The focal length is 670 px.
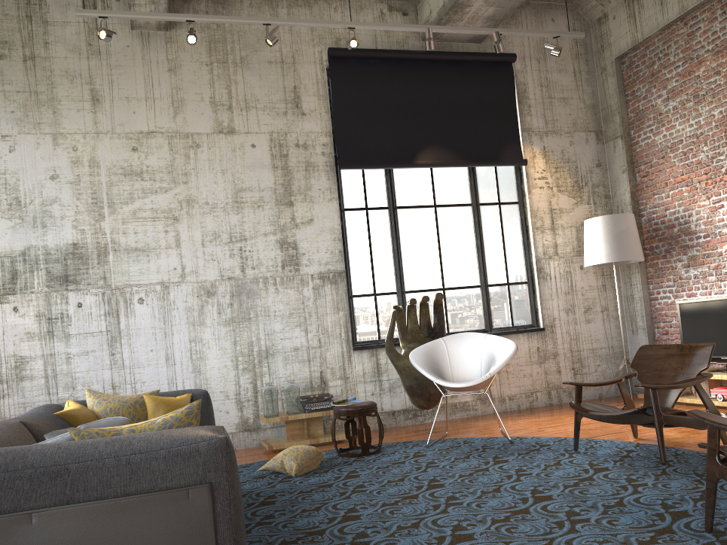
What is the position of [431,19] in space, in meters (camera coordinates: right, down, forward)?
(0.81, -3.01, 8.06)

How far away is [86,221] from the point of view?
23.1ft

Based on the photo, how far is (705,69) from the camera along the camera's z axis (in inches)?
293

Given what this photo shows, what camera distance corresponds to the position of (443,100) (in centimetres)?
836

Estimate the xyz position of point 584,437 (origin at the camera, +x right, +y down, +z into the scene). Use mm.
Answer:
(1991, 1487, 5947)

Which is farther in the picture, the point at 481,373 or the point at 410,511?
the point at 481,373

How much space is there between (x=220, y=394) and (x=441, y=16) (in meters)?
4.96

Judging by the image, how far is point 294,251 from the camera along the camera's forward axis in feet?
25.0

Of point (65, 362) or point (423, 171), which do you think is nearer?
point (65, 362)

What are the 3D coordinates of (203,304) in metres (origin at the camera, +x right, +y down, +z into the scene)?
(-1.75, 0.35, 7.27)

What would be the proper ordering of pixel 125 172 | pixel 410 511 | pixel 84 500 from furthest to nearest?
pixel 125 172, pixel 410 511, pixel 84 500

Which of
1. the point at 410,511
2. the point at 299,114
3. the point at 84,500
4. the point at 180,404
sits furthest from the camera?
the point at 299,114

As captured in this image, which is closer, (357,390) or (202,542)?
(202,542)

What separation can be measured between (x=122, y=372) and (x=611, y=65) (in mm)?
7106

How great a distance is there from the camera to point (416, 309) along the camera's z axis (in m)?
7.49

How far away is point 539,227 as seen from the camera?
8566 mm

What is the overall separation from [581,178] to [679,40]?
1939 millimetres

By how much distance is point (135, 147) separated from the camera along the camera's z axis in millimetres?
7267

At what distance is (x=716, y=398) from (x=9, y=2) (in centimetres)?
849

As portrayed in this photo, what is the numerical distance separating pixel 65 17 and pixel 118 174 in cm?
175

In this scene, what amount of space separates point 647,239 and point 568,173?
1303mm

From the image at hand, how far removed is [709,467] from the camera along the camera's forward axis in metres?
3.19

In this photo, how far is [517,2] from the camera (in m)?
7.62
